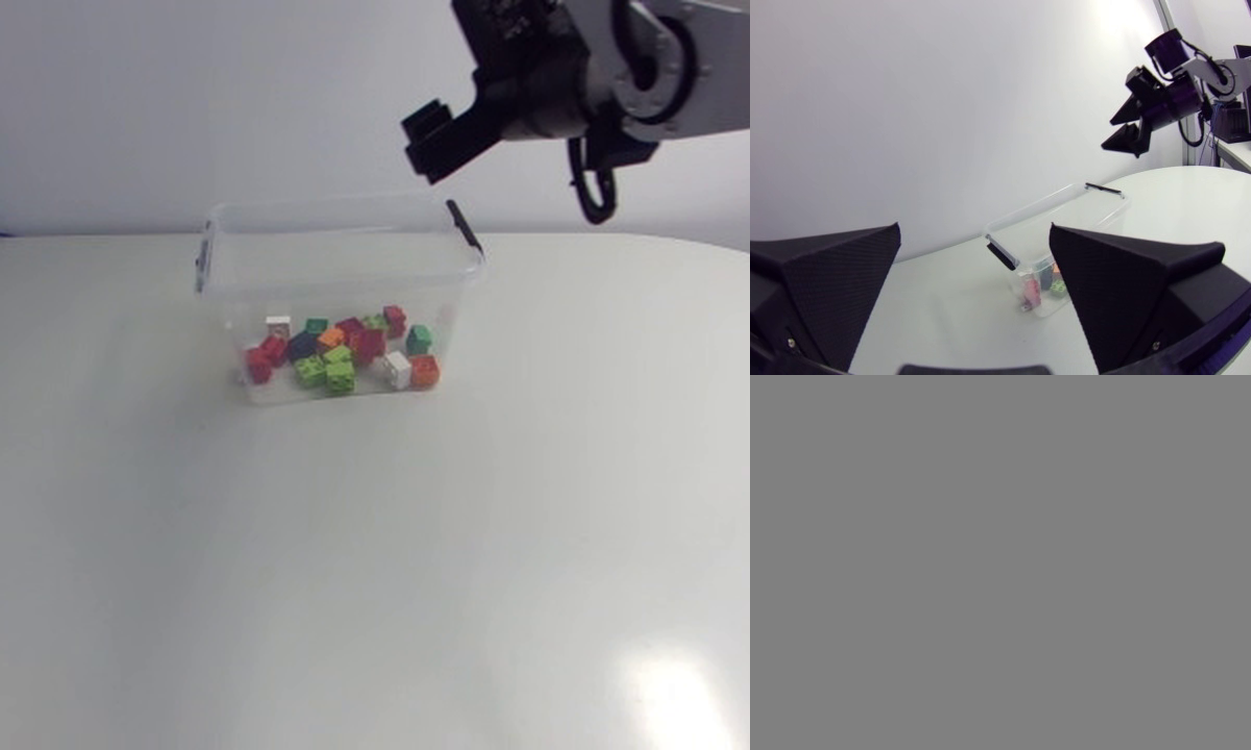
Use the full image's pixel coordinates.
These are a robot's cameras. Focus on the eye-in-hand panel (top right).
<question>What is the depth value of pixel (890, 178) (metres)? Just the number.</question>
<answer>0.673</answer>
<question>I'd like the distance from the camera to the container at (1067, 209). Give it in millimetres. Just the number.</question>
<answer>585</answer>
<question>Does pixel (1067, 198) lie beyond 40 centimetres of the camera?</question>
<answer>Yes.</answer>
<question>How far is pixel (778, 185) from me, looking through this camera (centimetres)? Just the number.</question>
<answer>53.6</answer>
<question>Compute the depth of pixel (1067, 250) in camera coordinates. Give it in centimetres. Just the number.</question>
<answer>9.5</answer>
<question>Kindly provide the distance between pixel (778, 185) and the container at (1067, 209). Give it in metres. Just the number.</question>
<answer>0.914</answer>
